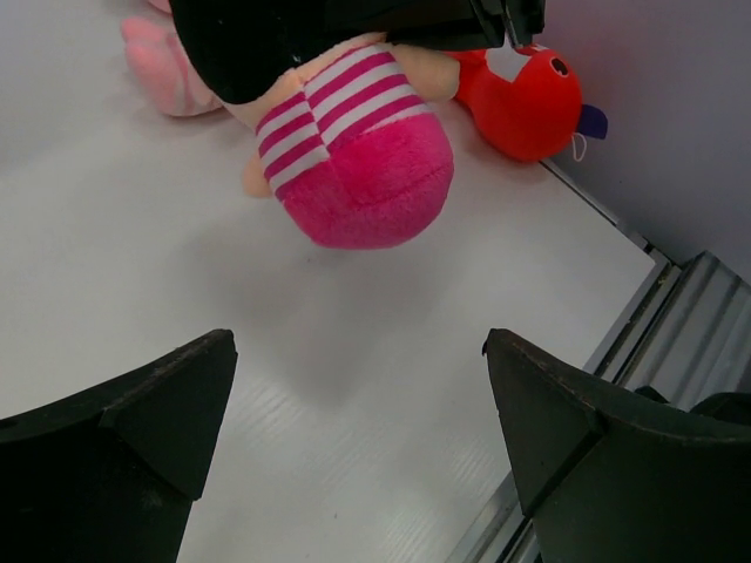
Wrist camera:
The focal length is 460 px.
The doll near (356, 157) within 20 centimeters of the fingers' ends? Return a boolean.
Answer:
true
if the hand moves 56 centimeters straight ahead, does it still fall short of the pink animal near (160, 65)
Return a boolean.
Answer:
false
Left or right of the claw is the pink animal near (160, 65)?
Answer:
left
